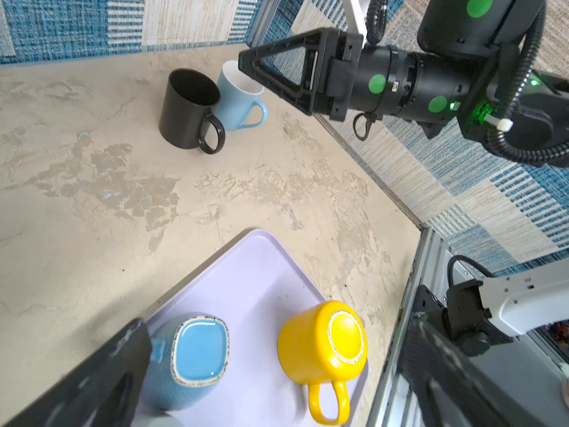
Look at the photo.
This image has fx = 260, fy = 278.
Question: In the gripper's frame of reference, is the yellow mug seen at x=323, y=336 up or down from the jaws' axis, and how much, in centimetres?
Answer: Down 18.5 centimetres

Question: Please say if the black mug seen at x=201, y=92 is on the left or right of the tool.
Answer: Left

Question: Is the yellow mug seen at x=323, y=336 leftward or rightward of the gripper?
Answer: Right

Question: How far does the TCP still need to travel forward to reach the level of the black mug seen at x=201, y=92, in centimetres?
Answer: Around 40.9 centimetres

